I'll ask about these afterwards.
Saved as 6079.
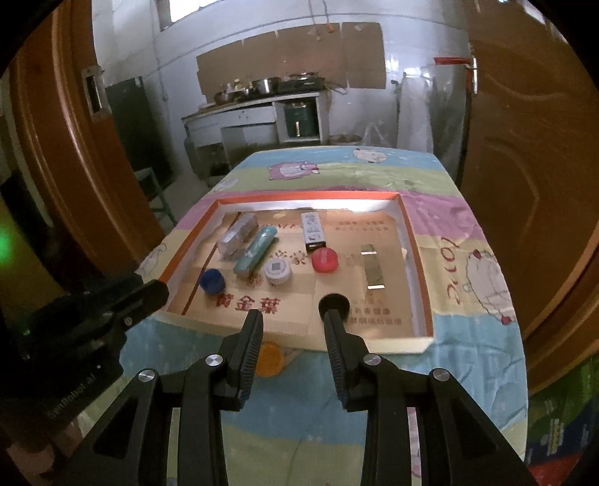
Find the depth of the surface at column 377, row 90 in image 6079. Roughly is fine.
150 cm
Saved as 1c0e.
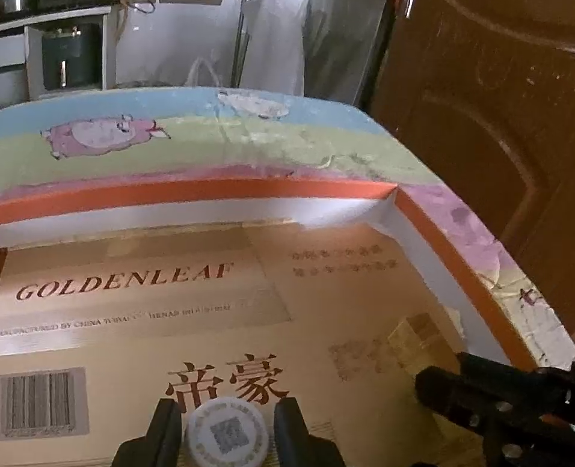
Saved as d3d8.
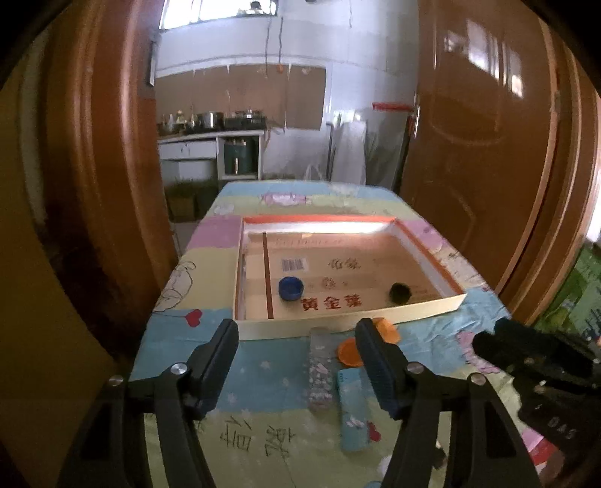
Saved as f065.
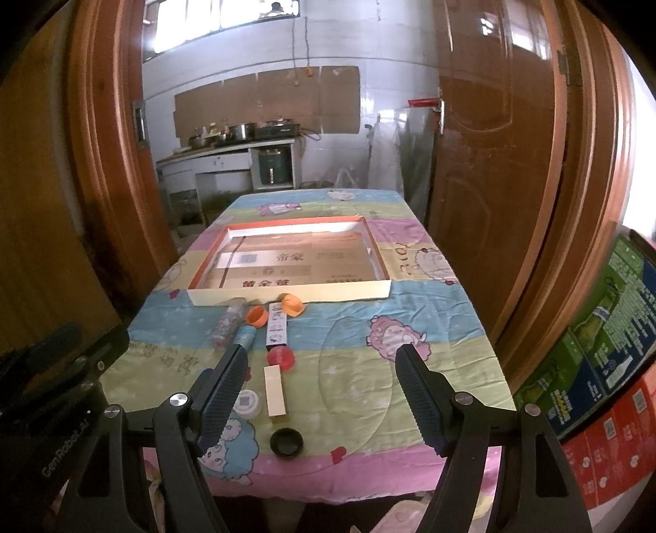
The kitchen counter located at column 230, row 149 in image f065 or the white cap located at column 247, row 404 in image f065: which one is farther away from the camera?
the kitchen counter
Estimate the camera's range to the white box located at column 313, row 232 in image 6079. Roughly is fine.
29 cm
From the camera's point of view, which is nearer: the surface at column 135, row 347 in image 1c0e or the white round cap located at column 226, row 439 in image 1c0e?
the white round cap located at column 226, row 439 in image 1c0e
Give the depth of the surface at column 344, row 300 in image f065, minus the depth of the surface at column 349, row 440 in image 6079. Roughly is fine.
22 cm
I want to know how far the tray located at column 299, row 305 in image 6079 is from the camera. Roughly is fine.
23 cm
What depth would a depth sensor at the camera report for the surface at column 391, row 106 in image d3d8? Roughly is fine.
130 cm
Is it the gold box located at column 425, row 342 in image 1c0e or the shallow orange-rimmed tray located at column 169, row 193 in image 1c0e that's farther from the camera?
the shallow orange-rimmed tray
